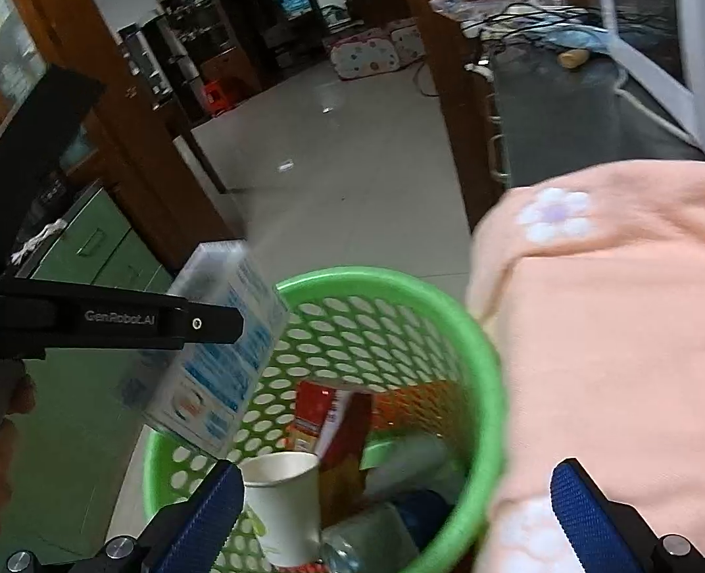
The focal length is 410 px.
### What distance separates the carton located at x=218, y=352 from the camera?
It's 19.1cm away.

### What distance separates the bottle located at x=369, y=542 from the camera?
It's 26.6cm away.

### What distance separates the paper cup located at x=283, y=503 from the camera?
It's 26.6cm away.

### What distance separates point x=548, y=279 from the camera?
It's 19.7cm away.

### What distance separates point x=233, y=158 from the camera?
It's 304.4cm away.

